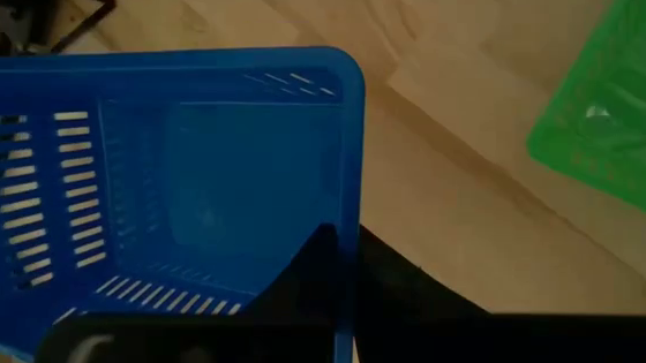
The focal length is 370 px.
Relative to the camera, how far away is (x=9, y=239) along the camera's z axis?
0.150 m

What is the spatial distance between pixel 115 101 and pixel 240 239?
0.088 meters

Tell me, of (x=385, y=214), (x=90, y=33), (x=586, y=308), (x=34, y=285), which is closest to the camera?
(x=34, y=285)

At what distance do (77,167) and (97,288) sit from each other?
5.9 centimetres

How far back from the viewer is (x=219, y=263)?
0.573ft

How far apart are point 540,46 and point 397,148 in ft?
0.313

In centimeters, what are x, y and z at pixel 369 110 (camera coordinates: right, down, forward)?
(3.1, -4.8, 25.2)

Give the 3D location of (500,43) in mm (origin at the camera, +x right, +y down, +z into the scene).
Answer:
(99, -78, 211)

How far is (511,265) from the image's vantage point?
0.216 metres

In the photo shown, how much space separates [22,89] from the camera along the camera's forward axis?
131 millimetres

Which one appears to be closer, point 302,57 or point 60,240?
point 302,57

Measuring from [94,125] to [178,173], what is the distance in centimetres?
4.8

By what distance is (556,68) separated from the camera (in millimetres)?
198

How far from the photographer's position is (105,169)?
182mm

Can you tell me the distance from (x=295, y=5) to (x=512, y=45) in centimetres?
15.3

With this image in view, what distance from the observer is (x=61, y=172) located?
16.6cm

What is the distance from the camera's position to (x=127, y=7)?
14.79 inches

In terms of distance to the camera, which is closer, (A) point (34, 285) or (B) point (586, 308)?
(A) point (34, 285)

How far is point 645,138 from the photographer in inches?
7.21

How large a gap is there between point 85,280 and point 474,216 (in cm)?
21.2

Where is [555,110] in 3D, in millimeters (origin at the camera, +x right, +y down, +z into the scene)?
(123, -38, 200)

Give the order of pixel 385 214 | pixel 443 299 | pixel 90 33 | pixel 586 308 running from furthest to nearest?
pixel 90 33 → pixel 385 214 → pixel 586 308 → pixel 443 299
